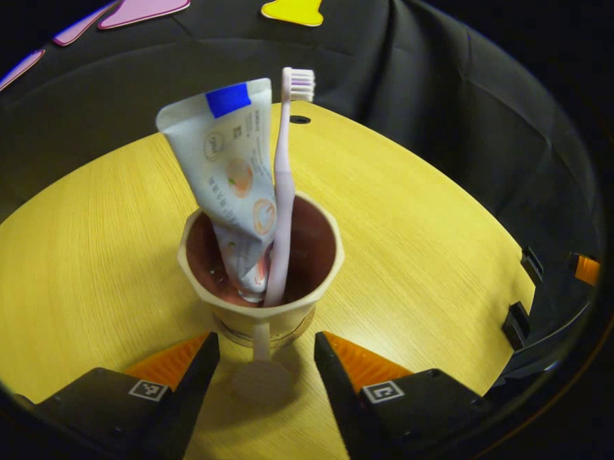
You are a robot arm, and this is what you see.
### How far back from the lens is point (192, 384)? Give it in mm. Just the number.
70

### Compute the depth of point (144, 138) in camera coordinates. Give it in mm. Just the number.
321

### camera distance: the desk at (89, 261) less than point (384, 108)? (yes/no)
Yes

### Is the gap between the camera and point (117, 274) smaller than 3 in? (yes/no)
No

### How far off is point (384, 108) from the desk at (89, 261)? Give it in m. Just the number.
0.851

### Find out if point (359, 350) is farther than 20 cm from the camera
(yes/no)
No

